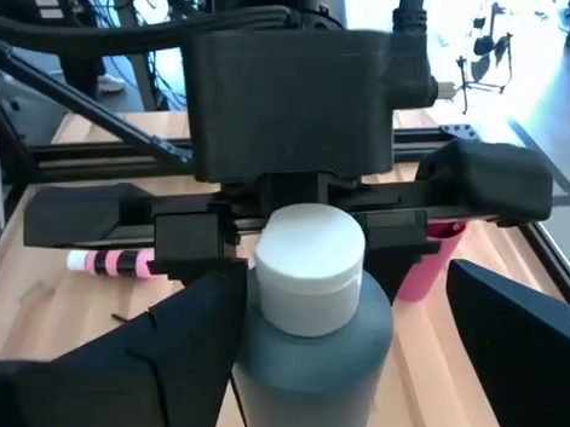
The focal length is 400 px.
In the actual world, the dark grey paint bottle at (303,361) is how far from the white cap at (306,271)?
Answer: 1.0 inches.
What would you say the width of the white cap is?
Answer: 1.0 inches.
